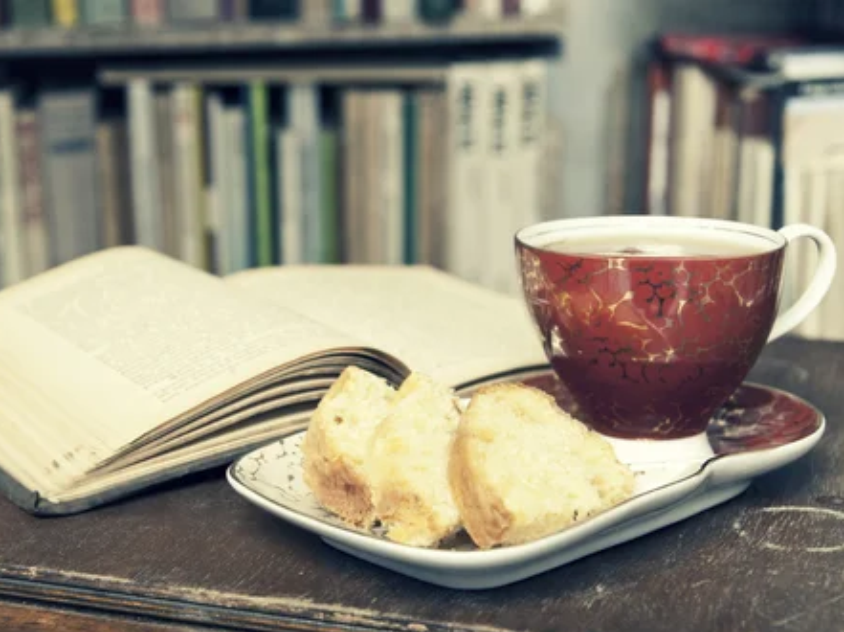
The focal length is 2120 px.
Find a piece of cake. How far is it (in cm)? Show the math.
Location: (529, 468)
Edges: (452, 449), (632, 491)
Apparent size = sqrt((632 - 452)^2 + (491 - 449)^2) = 185 px
Physical size ≈ 5.8 cm
Depth = focal length * physical size / apparent size = 2120 * 5.8 / 185 = 66.5 cm
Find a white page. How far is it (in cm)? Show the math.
Location: (410, 316)
Edges: (226, 278), (540, 351)
Apparent size = sqrt((540 - 226)^2 + (351 - 278)^2) = 322 px
Physical size ≈ 13.7 cm
Depth = focal length * physical size / apparent size = 2120 * 13.7 / 322 = 90.2 cm
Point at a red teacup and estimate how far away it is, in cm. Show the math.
Location: (659, 313)
Edges: (540, 324), (823, 293)
Apparent size = sqrt((823 - 540)^2 + (324 - 293)^2) = 285 px
Physical size ≈ 9.8 cm
Depth = focal length * physical size / apparent size = 2120 * 9.8 / 285 = 72.9 cm
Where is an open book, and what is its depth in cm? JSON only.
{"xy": [177, 362], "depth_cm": 78.9}
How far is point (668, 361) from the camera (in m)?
0.722
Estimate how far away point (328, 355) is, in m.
0.789
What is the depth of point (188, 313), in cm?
83.1
